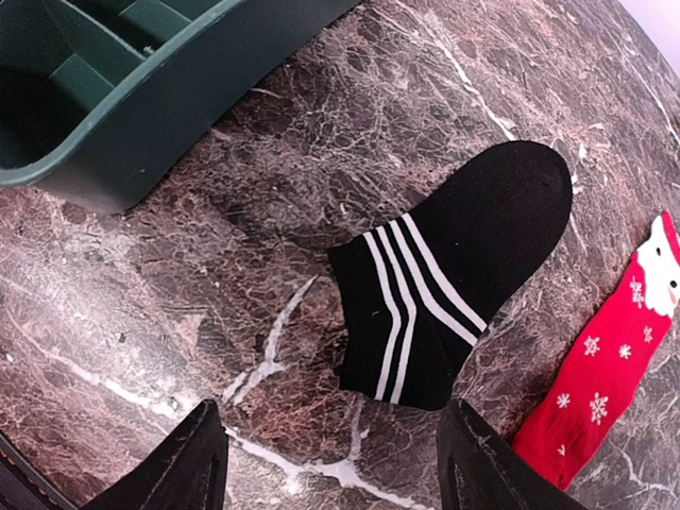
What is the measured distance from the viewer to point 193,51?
96 millimetres

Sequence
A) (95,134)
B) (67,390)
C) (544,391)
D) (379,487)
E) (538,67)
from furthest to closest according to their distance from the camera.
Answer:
(538,67)
(544,391)
(379,487)
(67,390)
(95,134)

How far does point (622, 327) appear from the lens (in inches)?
7.73

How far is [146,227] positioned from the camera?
0.159 meters

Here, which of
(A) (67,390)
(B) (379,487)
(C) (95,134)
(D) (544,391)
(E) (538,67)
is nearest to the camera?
(C) (95,134)

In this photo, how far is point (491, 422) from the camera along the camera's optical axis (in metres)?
0.179

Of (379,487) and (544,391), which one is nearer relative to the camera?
(379,487)

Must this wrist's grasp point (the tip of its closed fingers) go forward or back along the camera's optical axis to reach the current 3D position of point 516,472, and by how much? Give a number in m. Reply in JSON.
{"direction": "back", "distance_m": 0.036}

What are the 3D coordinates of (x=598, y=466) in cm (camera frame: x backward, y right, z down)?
(-19.2, 20.5, 16.2)

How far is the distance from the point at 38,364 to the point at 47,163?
12.4 centimetres

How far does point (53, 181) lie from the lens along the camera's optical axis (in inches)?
3.29

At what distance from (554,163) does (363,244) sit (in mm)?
143

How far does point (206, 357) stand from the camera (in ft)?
0.514

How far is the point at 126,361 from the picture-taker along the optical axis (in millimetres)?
149

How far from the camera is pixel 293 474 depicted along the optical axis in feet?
0.513

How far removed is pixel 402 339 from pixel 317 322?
0.042 m

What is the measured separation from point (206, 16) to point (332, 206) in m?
0.107

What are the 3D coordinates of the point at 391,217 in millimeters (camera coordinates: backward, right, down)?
(-183, 31, -19)

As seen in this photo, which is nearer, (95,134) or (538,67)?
(95,134)

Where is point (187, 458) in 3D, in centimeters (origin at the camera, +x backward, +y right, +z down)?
(-6.8, -3.1, 4.5)

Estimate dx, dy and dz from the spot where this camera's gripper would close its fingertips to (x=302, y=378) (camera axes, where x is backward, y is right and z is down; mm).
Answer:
(-70, -13, 6)

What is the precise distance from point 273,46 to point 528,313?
0.654 feet

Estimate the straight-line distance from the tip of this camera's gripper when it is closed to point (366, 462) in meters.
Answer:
0.090

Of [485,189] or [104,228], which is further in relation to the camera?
[485,189]

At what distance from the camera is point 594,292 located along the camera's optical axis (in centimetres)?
20.6

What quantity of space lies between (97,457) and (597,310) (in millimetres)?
317

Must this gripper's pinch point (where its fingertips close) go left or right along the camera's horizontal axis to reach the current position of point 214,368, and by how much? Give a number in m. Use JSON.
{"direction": "left", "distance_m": 0.054}
